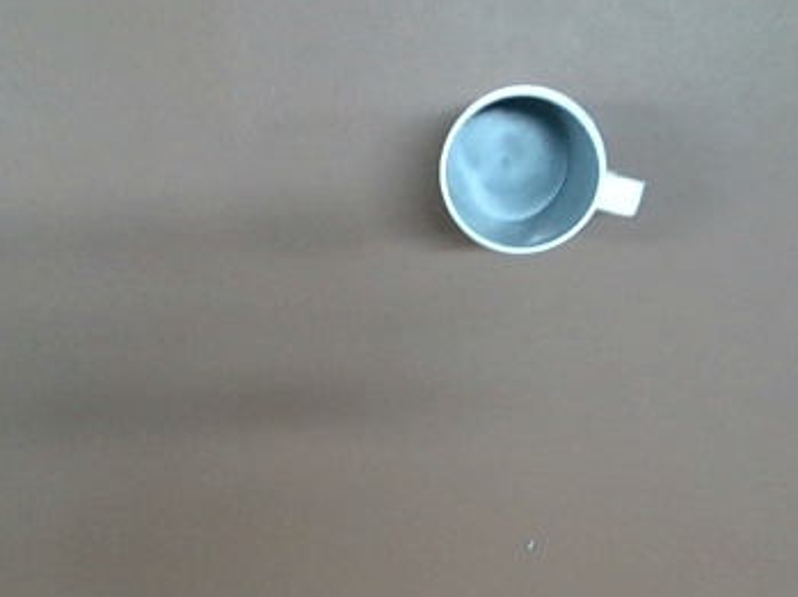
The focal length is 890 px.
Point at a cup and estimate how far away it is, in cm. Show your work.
Location: (527, 179)
Endpoints: (446, 200), (599, 138)
Size in the image = sqrt((599 - 446)**2 + (200 - 138)**2) = 165 px
True size ~ 9.7 cm
Distance from the camera = focal length * true size / size in the image = 890 * 9.7 / 165 = 52.3 cm
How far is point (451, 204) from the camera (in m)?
0.510
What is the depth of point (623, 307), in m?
0.562
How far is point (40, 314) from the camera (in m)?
0.580
